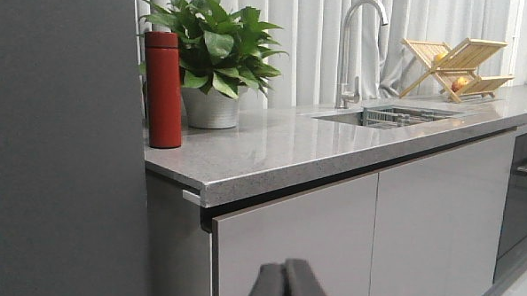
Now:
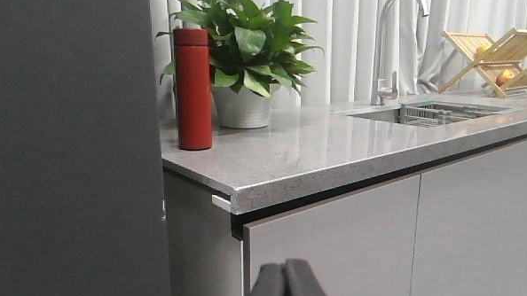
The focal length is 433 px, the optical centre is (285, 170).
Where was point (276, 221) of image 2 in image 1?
[243, 214]
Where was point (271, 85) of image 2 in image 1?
[238, 87]
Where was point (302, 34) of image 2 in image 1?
[269, 39]
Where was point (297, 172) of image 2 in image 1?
[264, 168]
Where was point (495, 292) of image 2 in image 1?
[450, 284]
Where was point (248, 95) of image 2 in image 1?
[217, 96]
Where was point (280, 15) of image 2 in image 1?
[248, 21]
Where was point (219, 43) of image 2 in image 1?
[189, 46]
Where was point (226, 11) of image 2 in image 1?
[195, 15]
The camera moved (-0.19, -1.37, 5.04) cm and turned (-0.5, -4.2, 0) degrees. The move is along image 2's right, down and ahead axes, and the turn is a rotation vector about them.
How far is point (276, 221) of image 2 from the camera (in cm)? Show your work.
Same point in image 1: (243, 214)
Lens distortion: small
Corrected for the turn = (243, 214) rotated by (0.5, 4.2, 0) degrees = (275, 210)
Shift in y = 210 - 221 = -11 px
Pixels from centre = 210 - 170 = 40 px
Depth = (focal length * move down - pixels from centre * move ahead) / shift = (433 * (-1.37) - 40 * 5.04) / (-11) = (-593.21 - 201.6) / (-11) = -794.81 / (-11) = 72.3 cm
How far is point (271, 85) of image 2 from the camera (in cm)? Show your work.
Same point in image 1: (238, 87)
Lens distortion: small
Corrected for the turn = (238, 87) rotated by (0.5, 4.2, 0) degrees = (270, 84)
Shift in x = 270 - 271 = -1 px, too small to triangulate
Depth by eye ~ 116.8 cm
